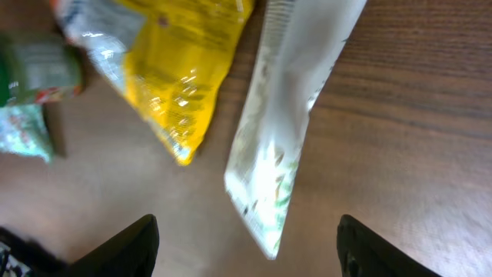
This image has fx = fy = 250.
Query: Can you see if the yellow packet is left of the fingertips? Yes or no?
Result: yes
Query: How far in front of the end effector tip, along its axis, is the yellow packet (inches)? Tell me briefly.
Result: 3.9 in more.
